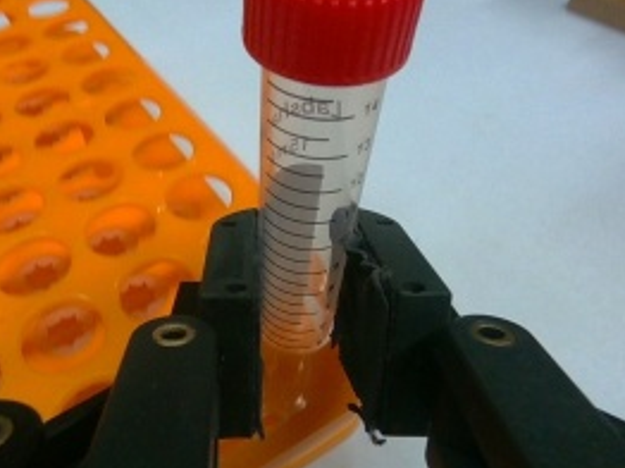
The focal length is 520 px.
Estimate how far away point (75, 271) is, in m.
0.12
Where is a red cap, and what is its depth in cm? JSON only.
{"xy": [332, 5], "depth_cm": 4.7}
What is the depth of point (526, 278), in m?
0.18
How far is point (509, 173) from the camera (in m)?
0.22
